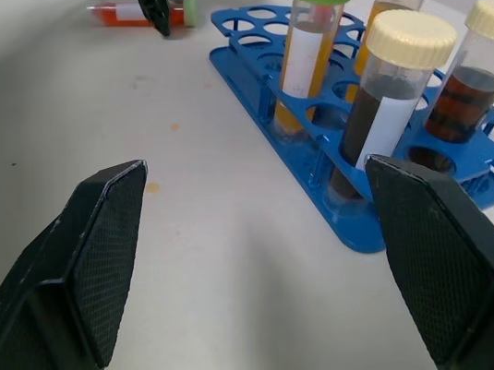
I'm about to grab the cream cap at (406, 38). How wide is it?
(1) 6.5 centimetres (2) 12.1 centimetres (3) 1.9 centimetres (4) 3.5 centimetres
-> 4
